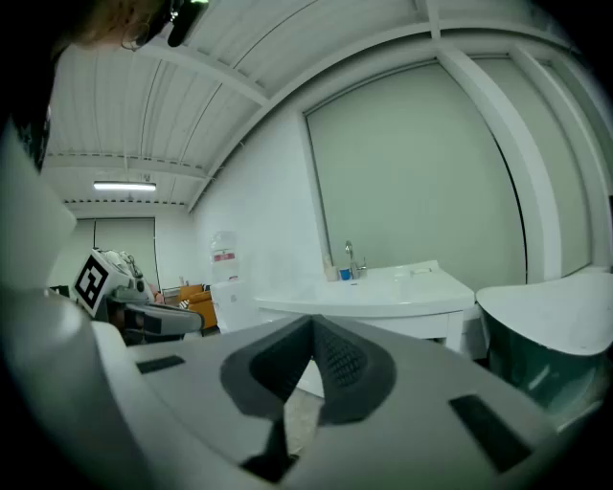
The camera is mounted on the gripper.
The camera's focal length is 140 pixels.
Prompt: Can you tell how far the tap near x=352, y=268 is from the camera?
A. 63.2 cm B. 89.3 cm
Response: B.

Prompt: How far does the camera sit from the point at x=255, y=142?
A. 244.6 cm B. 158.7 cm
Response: B.

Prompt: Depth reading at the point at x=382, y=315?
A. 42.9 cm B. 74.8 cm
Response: A.

